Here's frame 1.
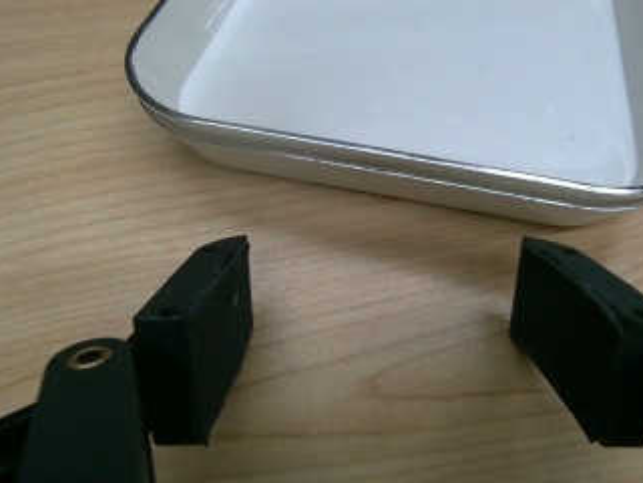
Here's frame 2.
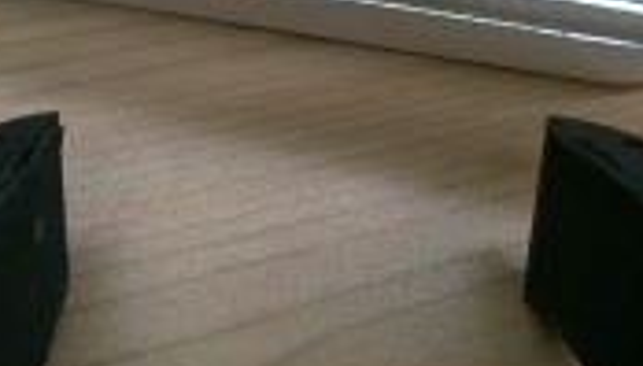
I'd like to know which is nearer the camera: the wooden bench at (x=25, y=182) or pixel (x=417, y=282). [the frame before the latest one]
pixel (x=417, y=282)
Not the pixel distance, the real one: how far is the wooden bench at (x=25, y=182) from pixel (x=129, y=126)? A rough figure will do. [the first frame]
approximately 0.04 metres
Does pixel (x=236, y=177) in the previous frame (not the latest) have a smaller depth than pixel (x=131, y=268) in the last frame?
no
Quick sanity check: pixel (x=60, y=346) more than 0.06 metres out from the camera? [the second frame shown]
yes
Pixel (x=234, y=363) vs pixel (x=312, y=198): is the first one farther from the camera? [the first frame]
no
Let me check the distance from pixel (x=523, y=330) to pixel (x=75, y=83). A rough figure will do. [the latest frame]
approximately 0.08 metres
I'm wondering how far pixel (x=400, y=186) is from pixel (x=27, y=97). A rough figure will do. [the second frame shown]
approximately 0.06 metres
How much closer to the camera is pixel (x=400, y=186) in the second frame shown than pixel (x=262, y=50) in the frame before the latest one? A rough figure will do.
0.03 metres
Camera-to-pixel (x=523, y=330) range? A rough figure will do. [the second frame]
approximately 0.12 metres
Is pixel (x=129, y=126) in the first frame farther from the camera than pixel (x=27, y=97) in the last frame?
yes
